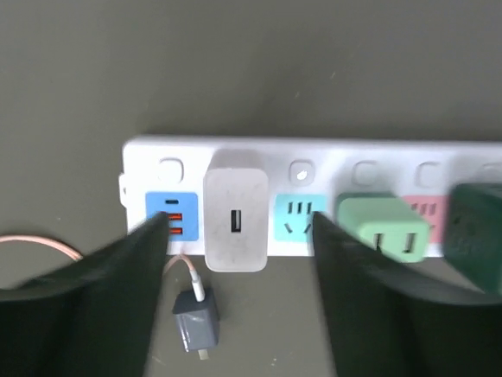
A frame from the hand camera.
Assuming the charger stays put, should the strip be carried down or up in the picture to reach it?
Down.

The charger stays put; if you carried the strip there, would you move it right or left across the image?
Left.

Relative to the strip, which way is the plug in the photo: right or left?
Left.

